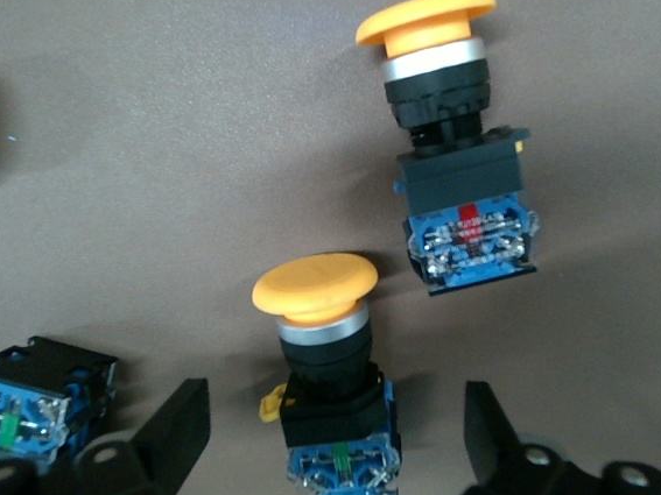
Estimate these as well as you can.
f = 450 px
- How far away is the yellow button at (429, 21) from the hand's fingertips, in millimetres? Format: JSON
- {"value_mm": 126}
